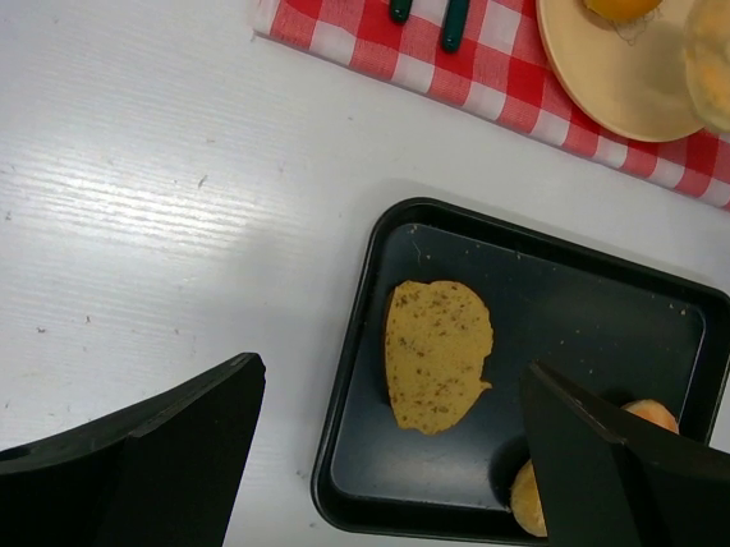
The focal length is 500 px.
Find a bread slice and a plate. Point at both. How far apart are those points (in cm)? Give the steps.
Bread slice: pixel (439, 326), depth ≈ 35.2 cm
Plate: pixel (620, 73), depth ≈ 38.6 cm
Offset in the image plane ≈ 24.2 cm
Depth offset = 38.6 − 35.2 = 3.4 cm
Straight-line distance = √(offset in the image plane² + depth offset²) = √(24.2² + 3.4²) = 24.4 cm
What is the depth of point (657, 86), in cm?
39.4
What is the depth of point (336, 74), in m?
0.334
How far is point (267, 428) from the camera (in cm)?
35.1
